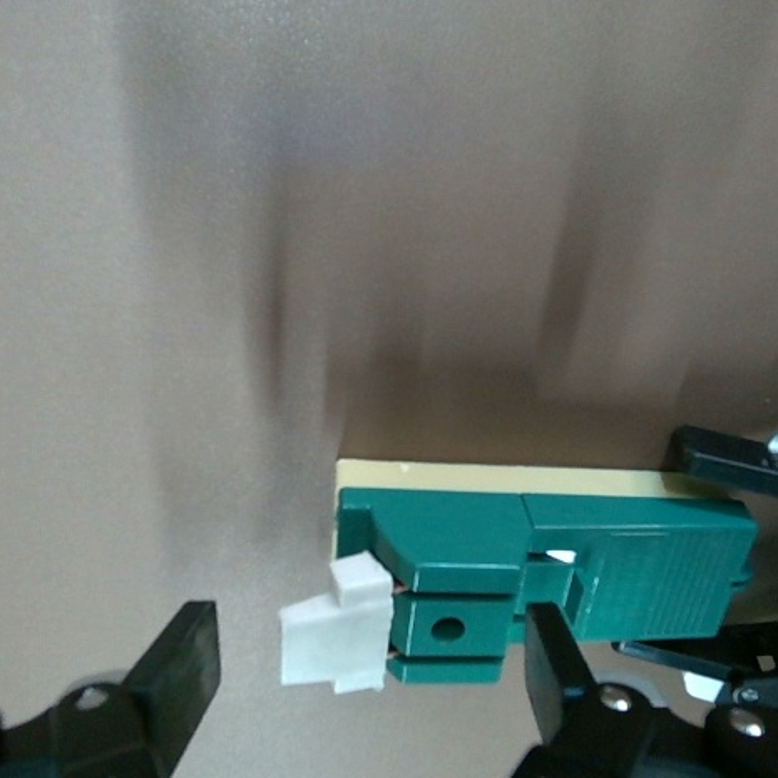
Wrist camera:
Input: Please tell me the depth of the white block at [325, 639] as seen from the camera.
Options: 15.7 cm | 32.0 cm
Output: 15.7 cm
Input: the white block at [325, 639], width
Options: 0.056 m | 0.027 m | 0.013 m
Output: 0.027 m
